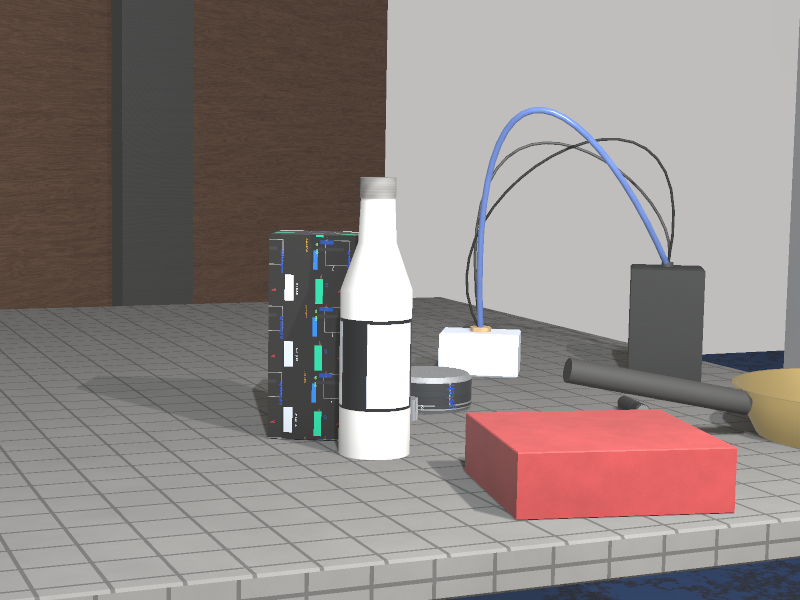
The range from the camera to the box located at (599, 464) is 1.04 meters.
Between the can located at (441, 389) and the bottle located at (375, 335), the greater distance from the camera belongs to the can.
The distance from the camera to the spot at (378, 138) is 6.26 meters.
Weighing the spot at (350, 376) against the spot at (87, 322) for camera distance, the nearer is the spot at (350, 376).
